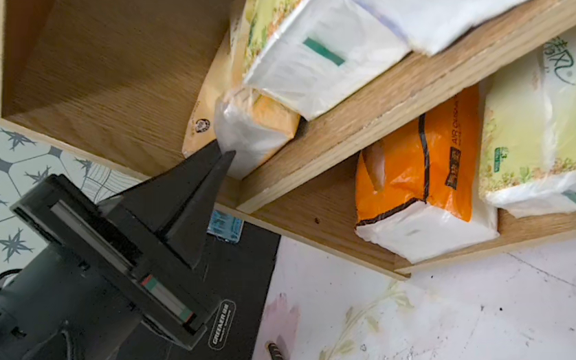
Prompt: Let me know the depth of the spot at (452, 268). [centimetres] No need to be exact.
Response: The depth is 36 centimetres.

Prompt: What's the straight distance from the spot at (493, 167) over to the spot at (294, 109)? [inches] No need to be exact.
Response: I get 5 inches.

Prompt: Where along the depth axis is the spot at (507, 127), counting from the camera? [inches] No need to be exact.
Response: Maybe 11 inches.

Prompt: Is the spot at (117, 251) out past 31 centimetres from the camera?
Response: no

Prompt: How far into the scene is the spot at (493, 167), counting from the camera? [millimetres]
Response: Maybe 274 millimetres.

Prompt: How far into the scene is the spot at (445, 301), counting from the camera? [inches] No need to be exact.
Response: Looks like 14 inches.

